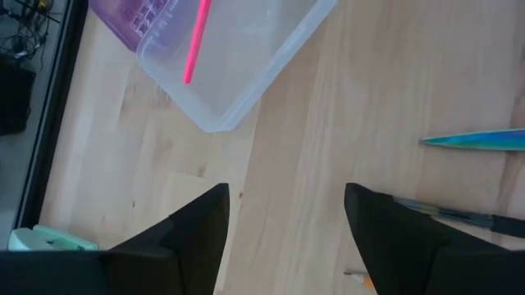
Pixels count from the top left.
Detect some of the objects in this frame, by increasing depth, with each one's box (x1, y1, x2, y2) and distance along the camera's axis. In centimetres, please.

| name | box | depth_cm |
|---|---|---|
| iridescent blue scissors | [422, 129, 525, 152] | 17.1 |
| clear plastic container | [137, 0, 336, 132] | 26.5 |
| mint green plastic object | [8, 225, 98, 251] | 32.0 |

